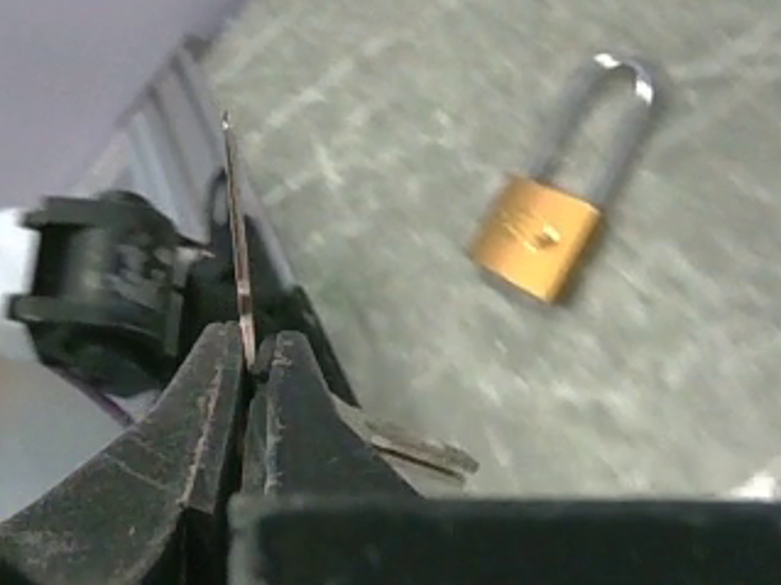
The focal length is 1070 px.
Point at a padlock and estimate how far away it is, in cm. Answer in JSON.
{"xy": [539, 223], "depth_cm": 47.2}
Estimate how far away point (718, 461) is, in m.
0.387
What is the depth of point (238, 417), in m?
0.108
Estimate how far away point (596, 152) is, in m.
0.482
